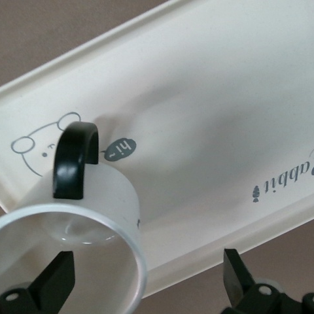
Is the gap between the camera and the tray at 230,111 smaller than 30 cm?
Yes
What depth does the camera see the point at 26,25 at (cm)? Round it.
18 cm
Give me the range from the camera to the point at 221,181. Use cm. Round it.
23 cm
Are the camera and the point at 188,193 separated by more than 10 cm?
Yes
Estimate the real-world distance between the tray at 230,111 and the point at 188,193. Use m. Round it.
0.08 m
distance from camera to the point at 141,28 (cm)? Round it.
18 cm
